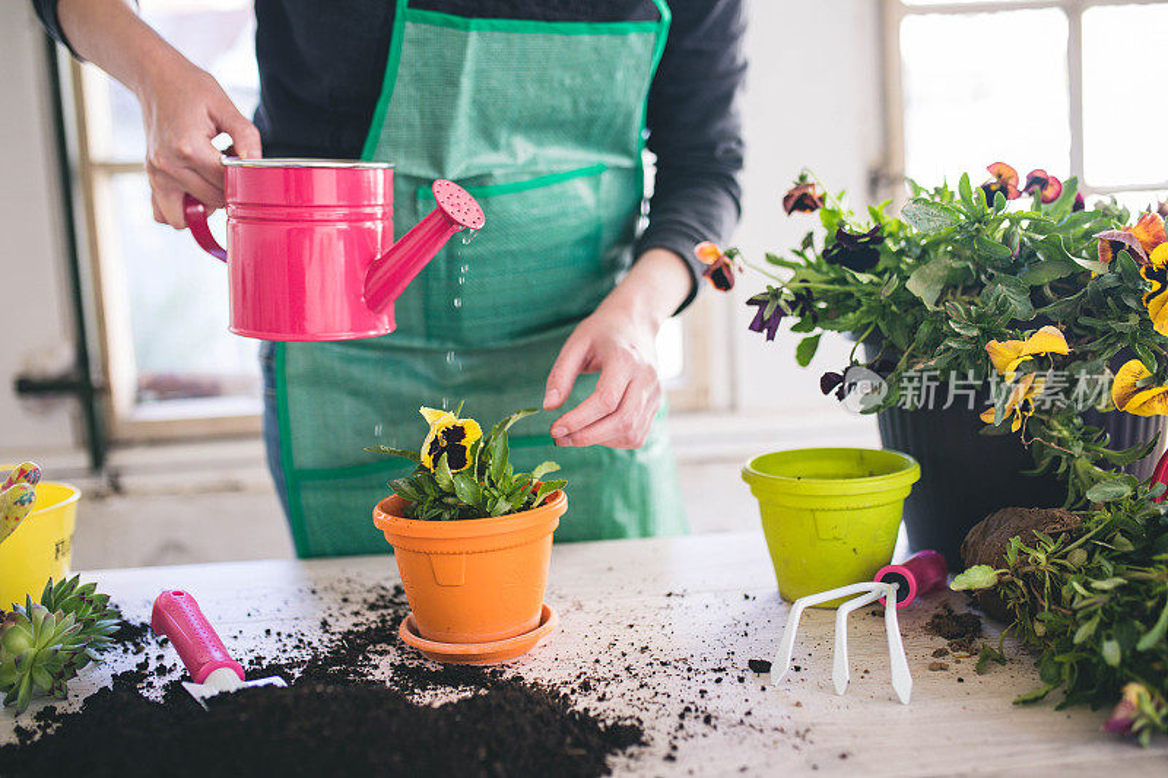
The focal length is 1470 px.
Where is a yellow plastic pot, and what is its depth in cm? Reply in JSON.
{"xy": [830, 513], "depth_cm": 118.2}
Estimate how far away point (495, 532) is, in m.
1.094
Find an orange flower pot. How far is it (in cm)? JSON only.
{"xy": [473, 569], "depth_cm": 110.4}
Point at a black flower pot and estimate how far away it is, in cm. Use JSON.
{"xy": [983, 470], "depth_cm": 122.9}
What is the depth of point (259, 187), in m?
1.097
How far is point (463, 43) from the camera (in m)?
1.387
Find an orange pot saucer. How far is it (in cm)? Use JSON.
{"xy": [481, 647], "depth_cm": 111.6}
